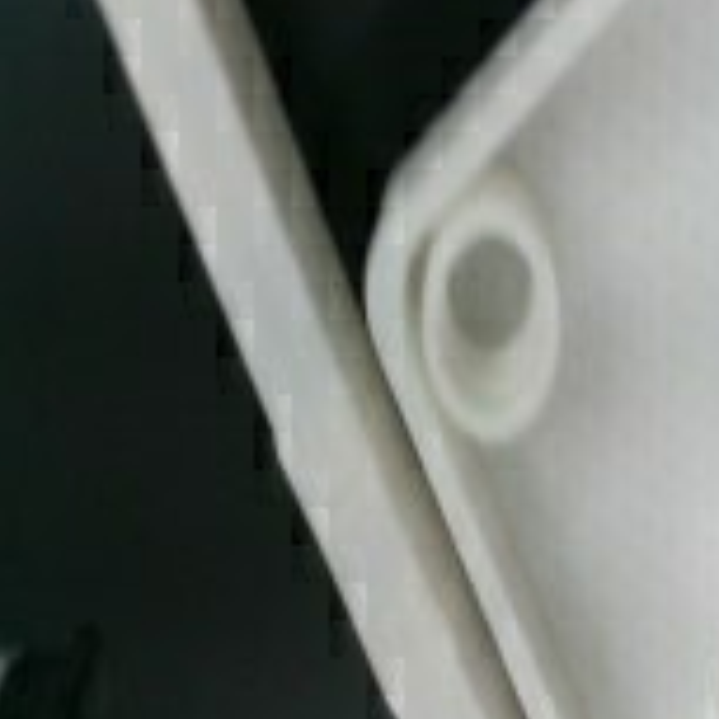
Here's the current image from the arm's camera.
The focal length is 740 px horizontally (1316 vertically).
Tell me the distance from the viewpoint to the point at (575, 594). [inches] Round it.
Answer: 9 inches
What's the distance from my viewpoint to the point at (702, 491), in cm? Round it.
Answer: 21 centimeters
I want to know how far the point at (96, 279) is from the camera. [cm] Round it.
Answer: 23 centimeters
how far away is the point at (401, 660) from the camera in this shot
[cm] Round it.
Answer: 20 centimeters
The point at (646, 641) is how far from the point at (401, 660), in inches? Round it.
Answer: 3 inches
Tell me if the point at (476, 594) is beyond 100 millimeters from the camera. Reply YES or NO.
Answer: YES
